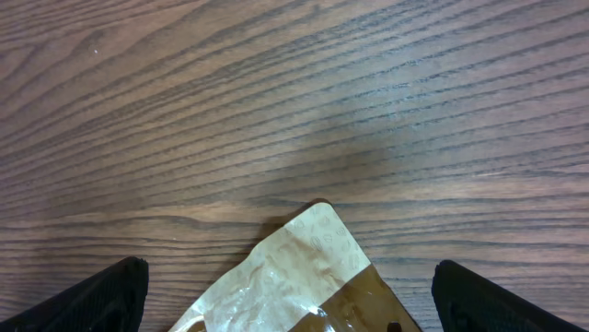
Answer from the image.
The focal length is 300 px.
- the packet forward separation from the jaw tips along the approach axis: 4.8 centimeters
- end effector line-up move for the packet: 0.7 centimeters right and 5.5 centimeters down
